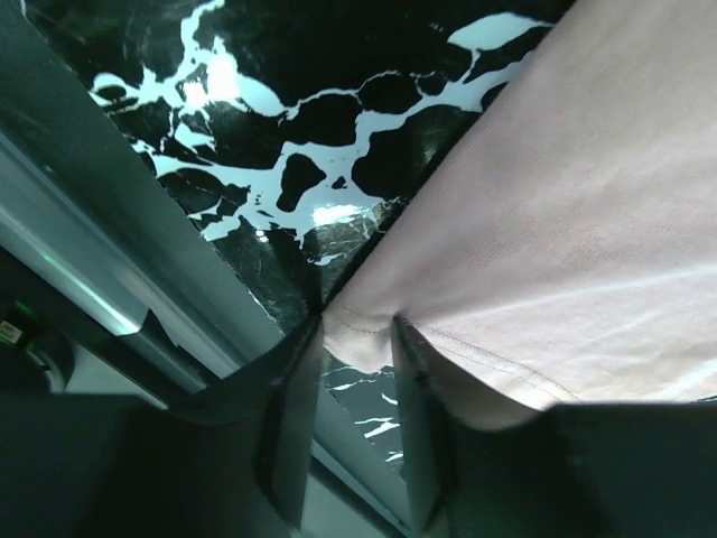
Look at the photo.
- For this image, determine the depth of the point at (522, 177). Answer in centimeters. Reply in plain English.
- Maybe 11 cm.
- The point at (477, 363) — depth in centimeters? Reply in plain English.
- The point at (477, 363) sits about 17 cm away.
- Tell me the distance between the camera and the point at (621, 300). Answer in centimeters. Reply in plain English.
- It's 15 cm away.
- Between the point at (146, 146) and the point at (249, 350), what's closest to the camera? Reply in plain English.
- That would be the point at (146, 146).
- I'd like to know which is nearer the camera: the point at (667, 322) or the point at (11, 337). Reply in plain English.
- That would be the point at (11, 337).
